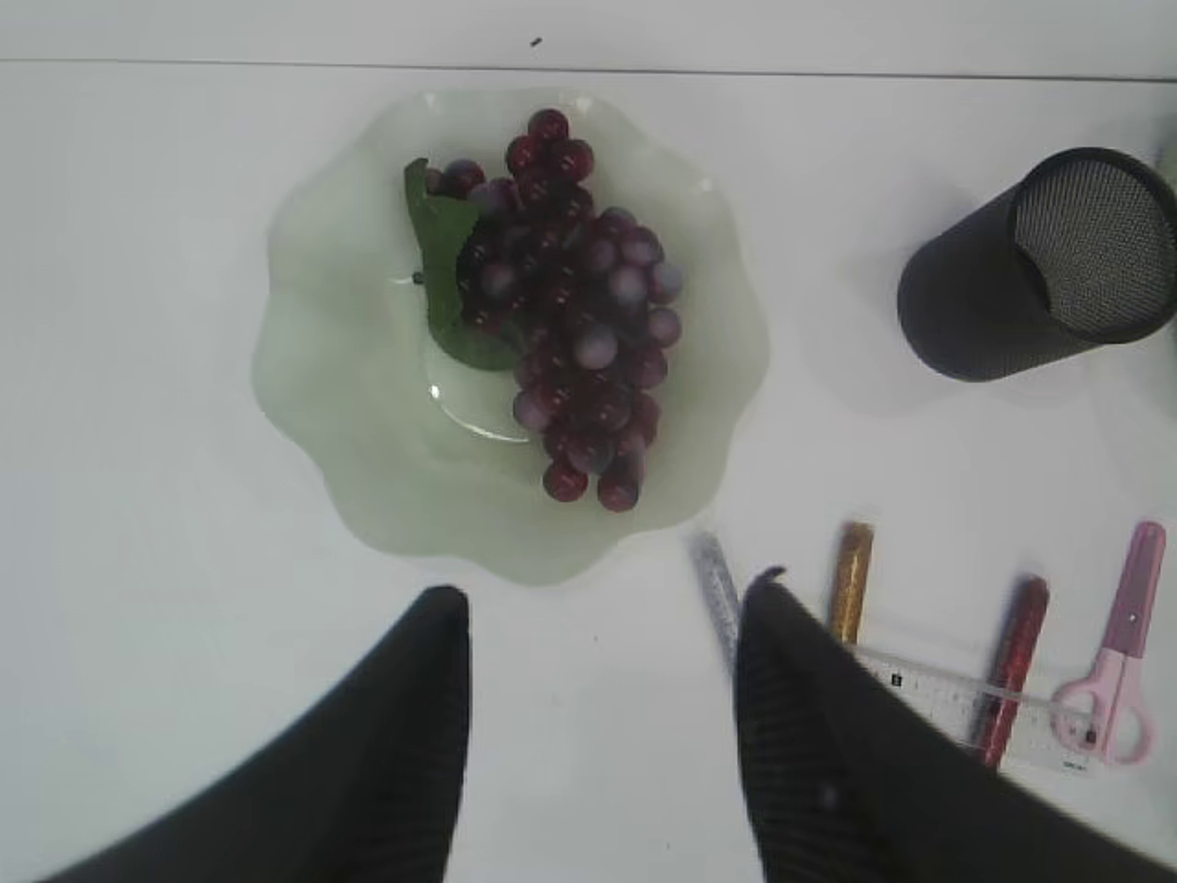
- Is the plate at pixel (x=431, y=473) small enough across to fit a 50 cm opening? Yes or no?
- Yes.
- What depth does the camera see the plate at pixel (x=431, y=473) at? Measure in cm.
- 40.9 cm.
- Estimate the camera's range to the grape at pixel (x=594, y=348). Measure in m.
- 0.355 m.
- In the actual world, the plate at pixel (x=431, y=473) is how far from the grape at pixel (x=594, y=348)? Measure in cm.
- 10.5 cm.
